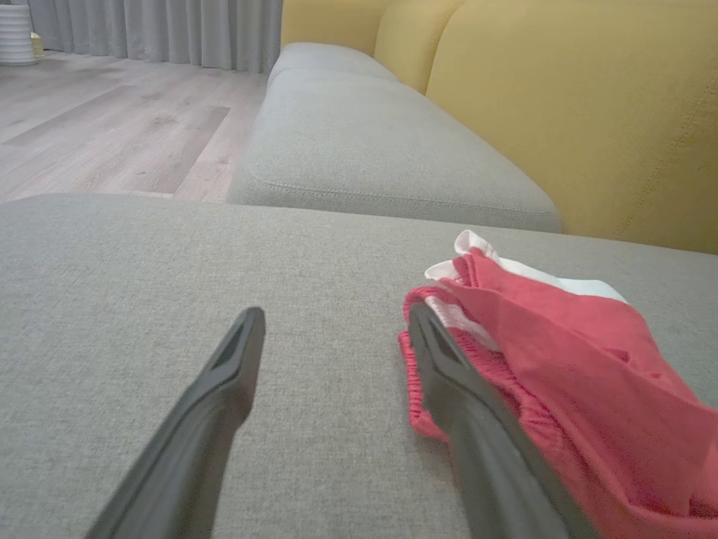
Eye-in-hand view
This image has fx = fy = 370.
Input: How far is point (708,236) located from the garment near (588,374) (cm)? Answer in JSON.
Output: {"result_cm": 66.4}
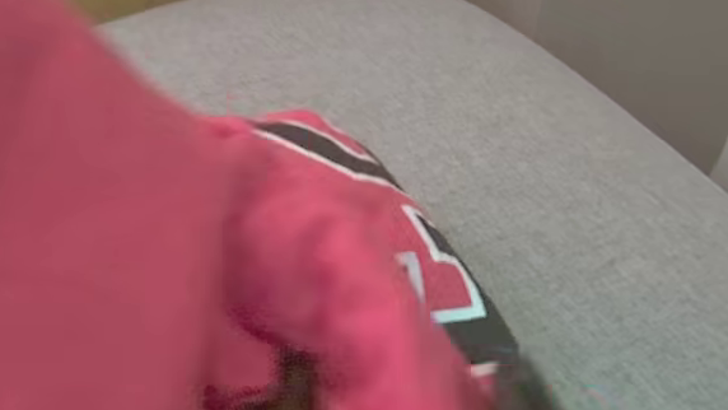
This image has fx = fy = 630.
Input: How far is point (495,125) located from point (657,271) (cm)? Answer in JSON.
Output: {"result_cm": 8.4}
